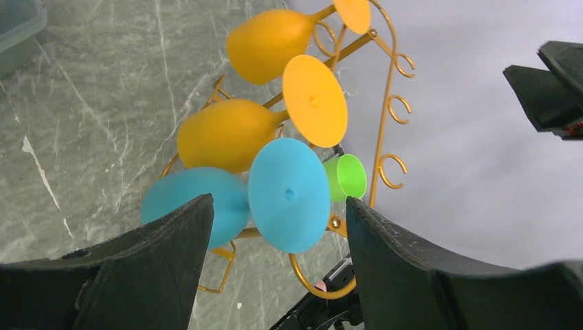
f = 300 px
> Give me the direct distance from the spot at 372,122 to the spot at 449,62. In centimeters, please.
22.1 centimetres
> Can you tell how far the spot at 391,176 is from the camera (centimeters)?
77.8 centimetres
> camera to the spot at 279,65 distance pls
In centimeters, please.
37.2 centimetres
> please estimate depth for the spot at 397,80
In centimeters, please.
69.1 centimetres
> If I'm looking through this camera, how far away is the spot at 372,122 (centimeters)?
76.8 centimetres
